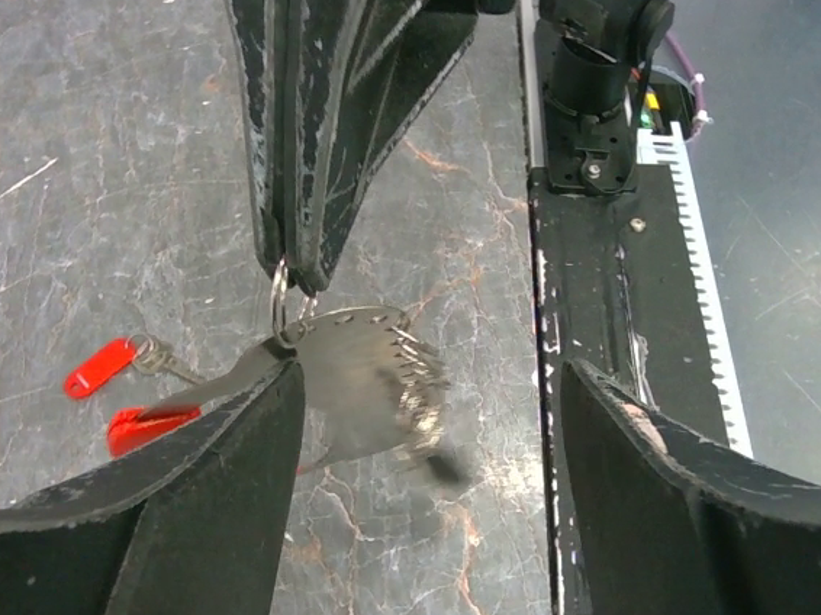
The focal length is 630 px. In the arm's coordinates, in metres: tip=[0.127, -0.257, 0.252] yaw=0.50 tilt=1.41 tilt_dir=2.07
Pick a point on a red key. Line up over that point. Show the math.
Red key: pixel (105, 364)
Where the gripper would land: (434, 540)
Offset right in the image: about -0.211 m
Offset up in the image: about 0.105 m
Image right, in the arm's axes = (cos(yaw), sin(yaw)) = (cos(0.50), sin(0.50)) = (0.878, 0.479)
Image up, in the arm's axes = (-sin(yaw), cos(yaw)) = (-0.479, 0.878)
Move = offset right * image right + offset up * image up = -0.211 * (0.878, 0.479) + 0.105 * (-0.479, 0.878) = (-0.236, -0.009) m
Goal = tip + move = (0.127, -0.257) + (-0.236, -0.009) = (-0.109, -0.266) m
Distance to move = sqrt((-0.236)^2 + (-0.009)^2) = 0.236 m
Lined up before moving (within 0.02 m)? 0.236 >= 0.02, so no
